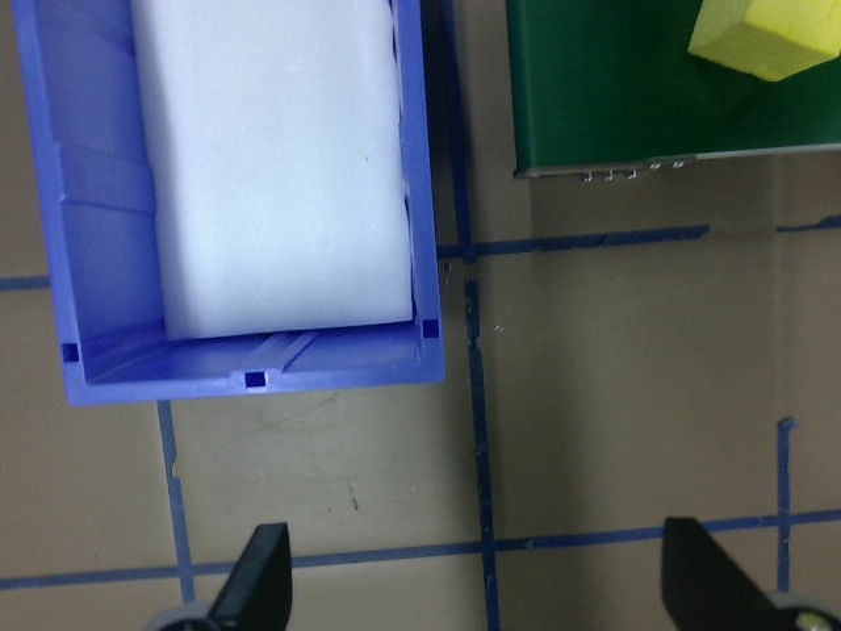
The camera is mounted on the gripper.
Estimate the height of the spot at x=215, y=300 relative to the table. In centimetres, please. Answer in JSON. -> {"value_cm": 3.2}
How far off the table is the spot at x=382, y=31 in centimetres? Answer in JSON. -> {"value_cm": 2.8}
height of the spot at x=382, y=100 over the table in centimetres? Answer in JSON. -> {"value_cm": 2.7}
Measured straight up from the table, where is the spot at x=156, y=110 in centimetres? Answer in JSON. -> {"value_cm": 2.9}
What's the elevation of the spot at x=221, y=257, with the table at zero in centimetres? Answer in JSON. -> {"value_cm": 3.1}
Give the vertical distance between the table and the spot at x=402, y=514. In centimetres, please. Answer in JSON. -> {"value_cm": 0.0}
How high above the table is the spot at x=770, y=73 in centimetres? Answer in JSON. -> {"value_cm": 7.5}
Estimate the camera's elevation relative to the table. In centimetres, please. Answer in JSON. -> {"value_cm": 45.7}
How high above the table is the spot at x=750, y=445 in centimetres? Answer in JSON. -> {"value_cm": 0.0}
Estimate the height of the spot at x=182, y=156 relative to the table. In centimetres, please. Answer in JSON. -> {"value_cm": 2.9}
